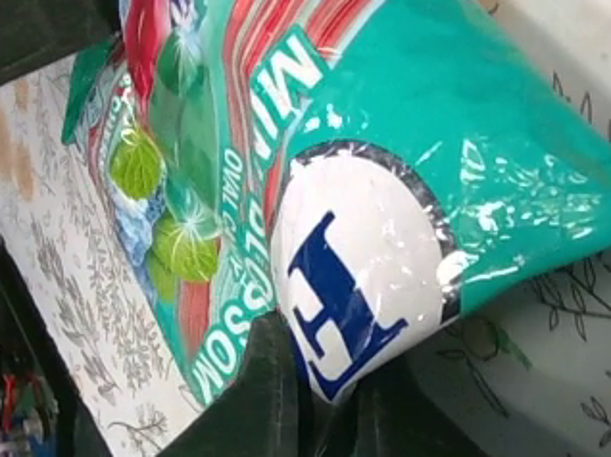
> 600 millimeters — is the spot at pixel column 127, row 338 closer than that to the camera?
yes
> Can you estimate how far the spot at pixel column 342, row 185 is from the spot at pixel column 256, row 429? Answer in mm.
34 millimeters
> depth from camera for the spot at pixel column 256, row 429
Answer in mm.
90 millimeters
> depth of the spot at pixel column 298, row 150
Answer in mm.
109 millimeters
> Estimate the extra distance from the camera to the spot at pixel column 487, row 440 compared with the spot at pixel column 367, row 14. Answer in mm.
28 millimeters
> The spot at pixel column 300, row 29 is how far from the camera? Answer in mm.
112 millimeters
